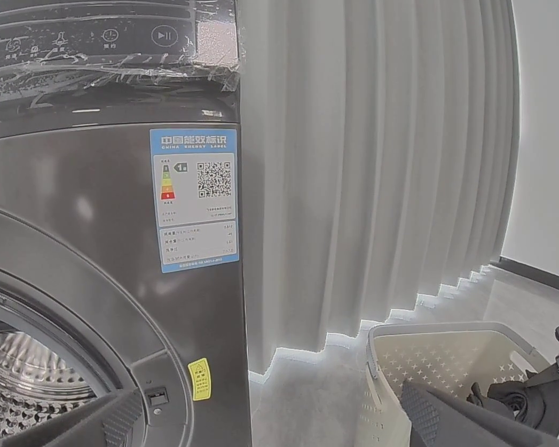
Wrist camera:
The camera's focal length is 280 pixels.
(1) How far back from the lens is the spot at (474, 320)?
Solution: 1.17 m
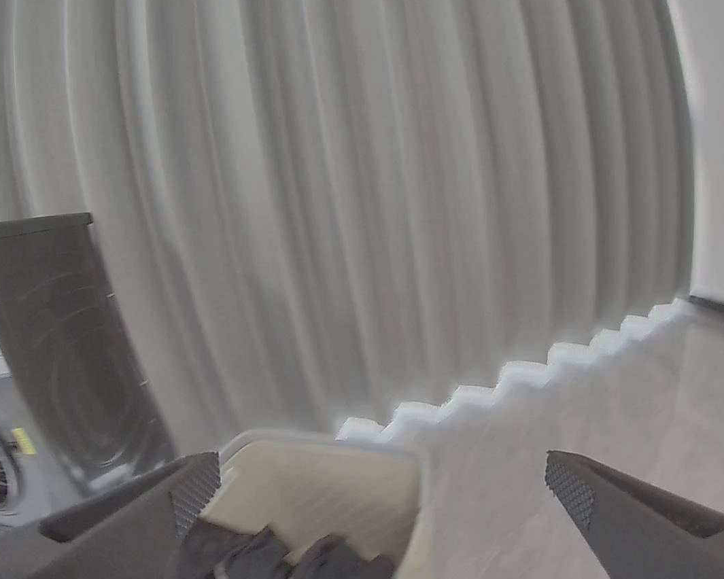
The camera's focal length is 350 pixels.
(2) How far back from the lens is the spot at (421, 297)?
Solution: 1.02 m
